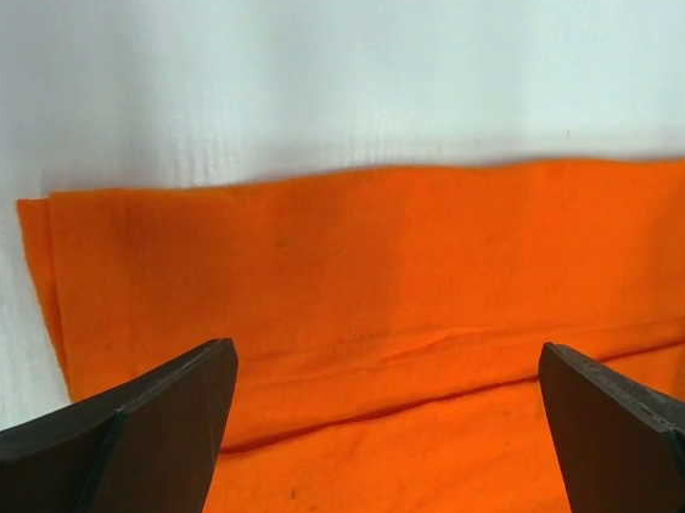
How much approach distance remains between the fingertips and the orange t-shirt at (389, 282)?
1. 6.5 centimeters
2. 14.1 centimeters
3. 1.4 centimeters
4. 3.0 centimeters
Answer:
1
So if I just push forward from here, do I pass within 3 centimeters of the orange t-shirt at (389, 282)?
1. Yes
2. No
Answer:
2
